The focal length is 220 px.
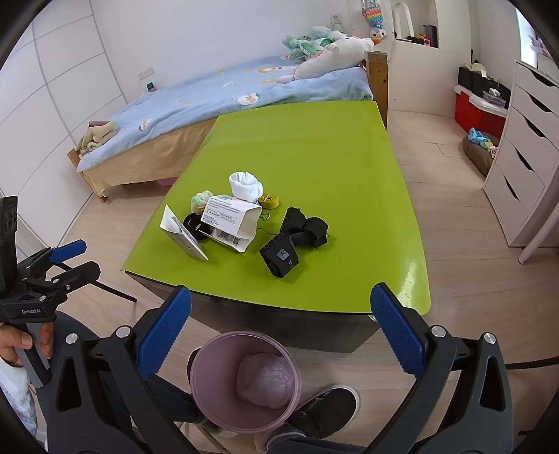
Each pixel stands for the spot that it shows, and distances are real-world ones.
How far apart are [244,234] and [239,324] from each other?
0.214m

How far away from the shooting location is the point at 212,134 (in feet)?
1.797

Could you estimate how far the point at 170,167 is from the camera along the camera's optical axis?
897 mm

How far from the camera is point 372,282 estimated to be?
20.8 cm

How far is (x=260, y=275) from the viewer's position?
0.793ft

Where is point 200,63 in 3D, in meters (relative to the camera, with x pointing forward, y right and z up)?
(1.415, -0.706, 1.457)

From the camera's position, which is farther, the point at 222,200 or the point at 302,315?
the point at 222,200

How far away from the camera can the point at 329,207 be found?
11.36 inches

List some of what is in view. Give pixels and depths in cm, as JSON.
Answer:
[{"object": "pink trash bin", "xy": [210, 391], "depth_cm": 33.5}, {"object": "white labelled box", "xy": [231, 220], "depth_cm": 24.8}]

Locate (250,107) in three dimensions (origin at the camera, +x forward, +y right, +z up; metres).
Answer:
(0.616, -0.093, 0.385)

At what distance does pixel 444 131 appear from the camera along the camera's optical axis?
103.4cm

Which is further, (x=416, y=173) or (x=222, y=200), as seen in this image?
(x=416, y=173)

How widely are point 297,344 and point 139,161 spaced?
106.6cm

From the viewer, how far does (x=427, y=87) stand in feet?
3.495

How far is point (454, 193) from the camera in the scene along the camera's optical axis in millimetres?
710

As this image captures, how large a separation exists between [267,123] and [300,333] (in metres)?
0.483

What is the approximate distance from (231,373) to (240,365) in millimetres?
34

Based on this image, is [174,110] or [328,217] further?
[174,110]
